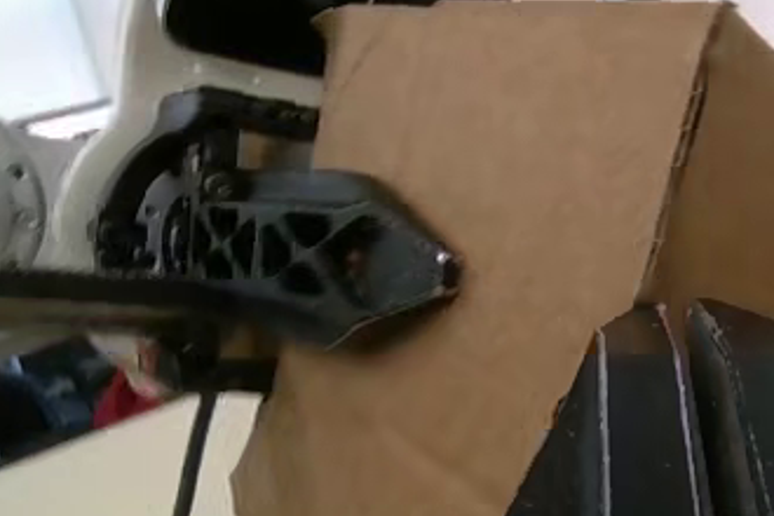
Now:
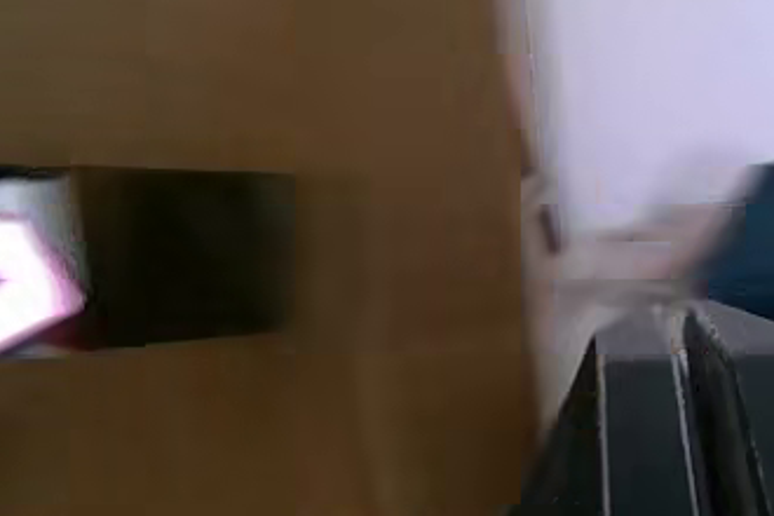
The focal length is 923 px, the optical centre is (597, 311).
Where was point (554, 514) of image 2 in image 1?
on the gripper
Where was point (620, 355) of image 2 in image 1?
on the gripper
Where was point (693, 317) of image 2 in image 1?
on the gripper
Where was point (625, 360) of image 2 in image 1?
on the gripper
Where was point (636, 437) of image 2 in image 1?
on the gripper
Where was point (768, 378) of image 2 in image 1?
on the gripper
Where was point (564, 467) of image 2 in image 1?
on the gripper
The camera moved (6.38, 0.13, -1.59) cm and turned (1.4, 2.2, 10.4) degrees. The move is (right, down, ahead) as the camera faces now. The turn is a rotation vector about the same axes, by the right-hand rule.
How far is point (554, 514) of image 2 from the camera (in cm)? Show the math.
In image 1: it moves with the camera, so can't triangulate
Depth by eye ~ 6.6 cm
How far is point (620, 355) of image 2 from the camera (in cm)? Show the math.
In image 1: it moves with the camera, so can't triangulate
Depth by eye ~ 7.9 cm
